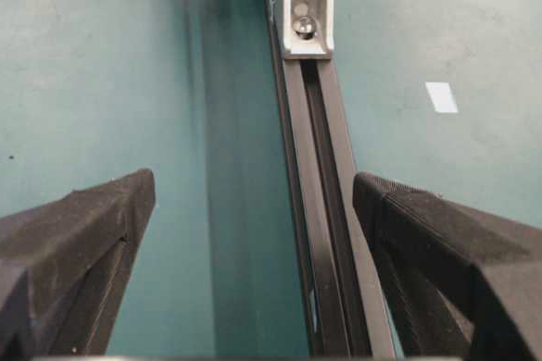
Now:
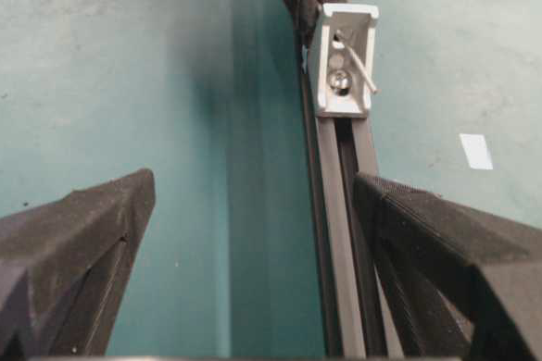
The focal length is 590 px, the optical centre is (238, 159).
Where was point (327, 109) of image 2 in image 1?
[292, 51]
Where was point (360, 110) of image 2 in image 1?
[324, 51]
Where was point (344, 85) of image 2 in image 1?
[308, 30]
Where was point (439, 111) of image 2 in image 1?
[405, 63]
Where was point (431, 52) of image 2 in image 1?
[396, 10]
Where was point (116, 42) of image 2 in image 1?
[94, 11]
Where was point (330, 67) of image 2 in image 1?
[295, 14]
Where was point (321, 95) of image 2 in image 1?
[286, 39]
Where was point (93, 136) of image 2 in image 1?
[74, 96]
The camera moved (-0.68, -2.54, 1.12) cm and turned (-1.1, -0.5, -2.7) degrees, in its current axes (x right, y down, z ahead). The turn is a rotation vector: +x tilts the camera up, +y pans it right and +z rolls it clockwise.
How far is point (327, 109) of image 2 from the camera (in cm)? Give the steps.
Match in image 1: (292, 51)
Lens distortion: small
With the camera's turn undone = (292, 51) rotated by (1.1, 0.5, 2.7) degrees = (303, 42)
Shift in y = 42 - 109 = -67 px
Pixels from centre = 42 - 159 = -117 px
Depth = (focal length * move down - pixels from centre * move ahead) / shift = (590 * (-2.54) - (-117) * 1.12) / (-67) = (-1498.6 - (-131.04)) / (-67) = -1367.56 / (-67) = 20.4 cm
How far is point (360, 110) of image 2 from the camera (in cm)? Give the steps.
Match in image 1: (324, 51)
Lens distortion: small
With the camera's turn undone = (324, 51) rotated by (1.1, 0.5, 2.7) degrees = (335, 43)
Shift in y = 43 - 110 = -67 px
Pixels from centre = 43 - 159 = -116 px
Depth = (focal length * move down - pixels from centre * move ahead) / shift = (590 * (-2.54) - (-116) * 1.12) / (-67) = (-1498.6 - (-129.92)) / (-67) = -1368.68 / (-67) = 20.4 cm
